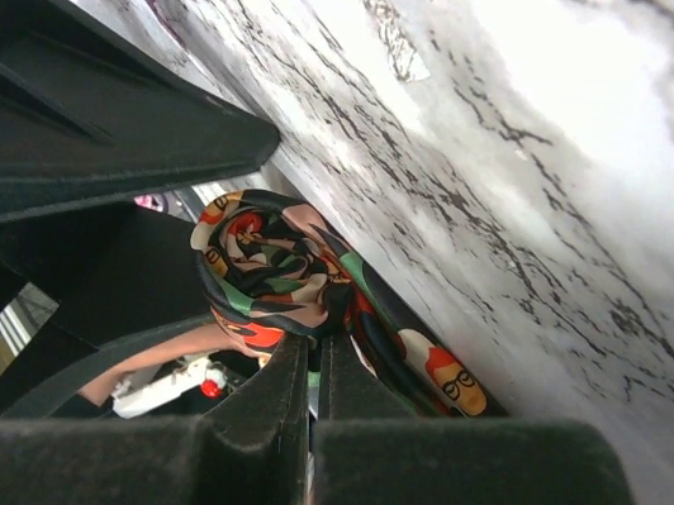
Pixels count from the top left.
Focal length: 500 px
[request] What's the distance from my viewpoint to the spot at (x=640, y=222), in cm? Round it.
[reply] The spot at (x=640, y=222) sits about 5 cm away.
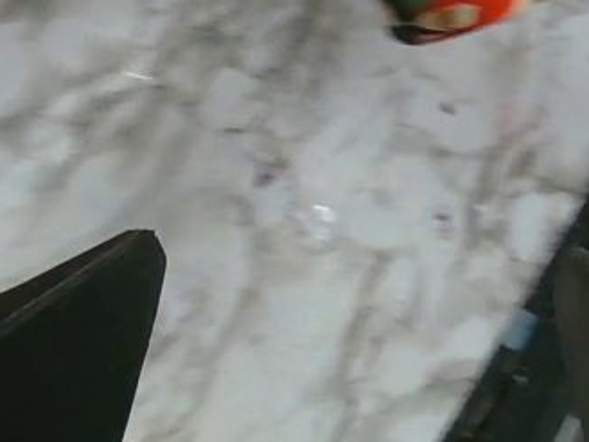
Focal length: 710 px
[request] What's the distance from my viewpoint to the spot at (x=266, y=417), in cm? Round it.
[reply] The spot at (x=266, y=417) sits about 43 cm away.
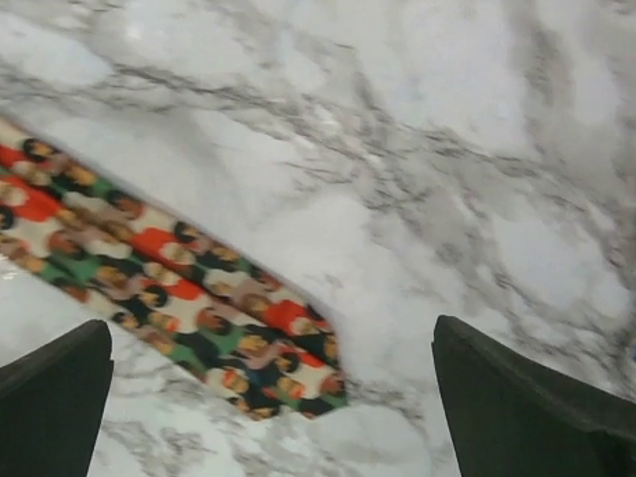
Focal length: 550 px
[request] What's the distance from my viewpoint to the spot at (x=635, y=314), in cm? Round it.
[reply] The spot at (x=635, y=314) sits about 35 cm away.
